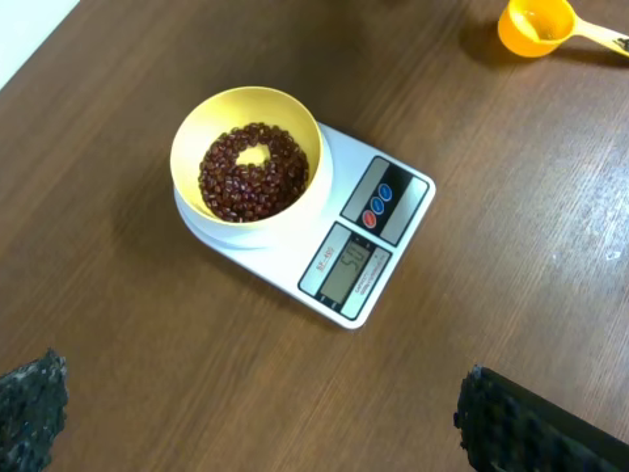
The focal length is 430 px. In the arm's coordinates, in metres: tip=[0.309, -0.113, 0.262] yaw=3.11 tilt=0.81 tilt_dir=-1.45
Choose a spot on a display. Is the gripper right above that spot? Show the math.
Display: pixel (337, 287)
Spot straight below the gripper: (319, 388)
Gap right in the picture ≈ 0.017 m
Gap up in the picture ≈ 0.080 m
Picture right, in the arm's axes = (cos(yaw), sin(yaw)) = (cos(3.11), sin(3.11)) = (-1.000, 0.032)
Picture up, in the arm's axes = (-sin(yaw), cos(yaw)) = (-0.032, -1.000)
Move = gap right * picture right + gap up * picture up = 0.017 * (-1.000, 0.032) + 0.080 * (-0.032, -1.000) = (-0.020, -0.079) m
Goal = tip + move = (0.309, -0.113) + (-0.020, -0.079) = (0.289, -0.192) m
Length of the move = sqrt((-0.020)^2 + (-0.079)^2) = 0.081 m
Lined up (within 0.02 m)? 0.081 >= 0.02, so no
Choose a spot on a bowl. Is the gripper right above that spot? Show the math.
Bowl: pixel (244, 105)
Spot straight below the gripper: (319, 388)
Gap right in the picture ≈ -0.054 m
Gap up in the picture ≈ 0.225 m
Picture right, in the arm's axes = (cos(yaw), sin(yaw)) = (cos(3.11), sin(3.11)) = (-1.000, 0.032)
Picture up, in the arm's axes = (-sin(yaw), cos(yaw)) = (-0.032, -1.000)
Move = gap right * picture right + gap up * picture up = -0.054 * (-1.000, 0.032) + 0.225 * (-0.032, -1.000) = (0.047, -0.227) m
Goal = tip + move = (0.309, -0.113) + (0.047, -0.227) = (0.356, -0.340) m
Length of the move = sqrt(0.047^2 + (-0.227)^2) = 0.232 m
Lined up (within 0.02 m)? 0.232 >= 0.02, so no
